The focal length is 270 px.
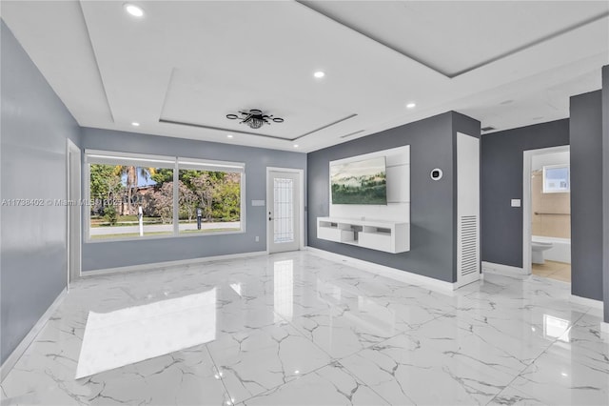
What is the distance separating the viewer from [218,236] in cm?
577

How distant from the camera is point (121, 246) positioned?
15.9 feet

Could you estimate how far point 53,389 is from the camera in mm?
1841

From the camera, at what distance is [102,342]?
8.04ft

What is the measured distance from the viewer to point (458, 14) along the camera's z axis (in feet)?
6.60

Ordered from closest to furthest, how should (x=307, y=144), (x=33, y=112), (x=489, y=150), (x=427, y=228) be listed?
1. (x=33, y=112)
2. (x=427, y=228)
3. (x=489, y=150)
4. (x=307, y=144)

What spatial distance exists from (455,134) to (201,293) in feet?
13.7

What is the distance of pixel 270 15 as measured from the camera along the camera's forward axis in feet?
6.25

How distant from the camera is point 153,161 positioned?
5.21 metres

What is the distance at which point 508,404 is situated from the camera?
5.54 feet

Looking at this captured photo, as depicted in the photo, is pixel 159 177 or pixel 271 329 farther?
pixel 159 177

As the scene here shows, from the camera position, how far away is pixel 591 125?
128 inches

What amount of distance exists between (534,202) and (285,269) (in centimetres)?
608

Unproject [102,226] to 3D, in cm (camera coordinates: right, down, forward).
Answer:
(-355, 41, 480)

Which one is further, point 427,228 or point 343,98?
point 427,228

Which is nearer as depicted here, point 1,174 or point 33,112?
point 1,174

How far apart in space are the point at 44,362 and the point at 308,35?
3291 mm

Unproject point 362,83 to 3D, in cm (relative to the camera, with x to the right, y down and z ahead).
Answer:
(64, -132, 304)

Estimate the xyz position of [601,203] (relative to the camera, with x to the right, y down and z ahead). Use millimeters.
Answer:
(3540, 6, 3260)

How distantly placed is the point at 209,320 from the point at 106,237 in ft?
10.4

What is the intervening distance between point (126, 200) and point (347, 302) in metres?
4.42

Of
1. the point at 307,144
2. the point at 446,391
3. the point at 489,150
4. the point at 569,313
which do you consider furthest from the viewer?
the point at 307,144

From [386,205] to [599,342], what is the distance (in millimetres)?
2907
